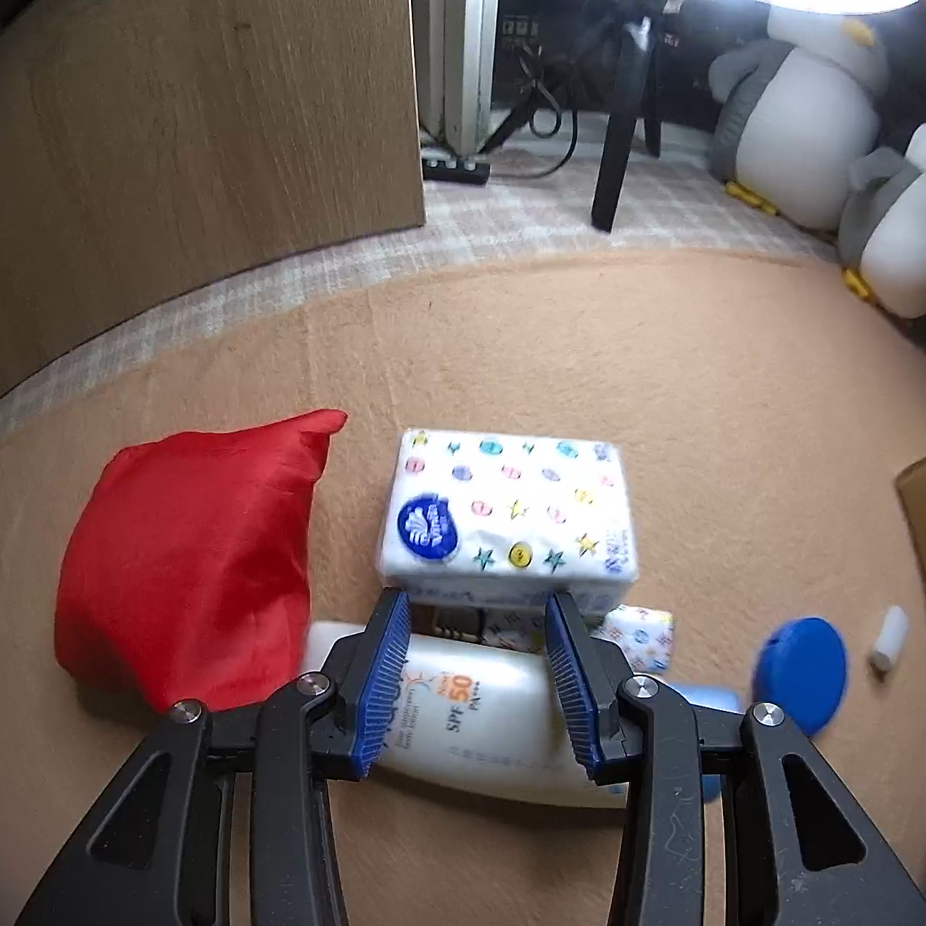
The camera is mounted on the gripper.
<question>I'm wondering how far the tissue pack seen at (493, 518) is from the blue lid seen at (801, 667). Give it in inches.</question>
<answer>Around 6.1 inches.</answer>
<question>I'd like to know the width of the tissue pack seen at (493, 518). Give it in inches.</question>
<answer>Around 3.0 inches.</answer>
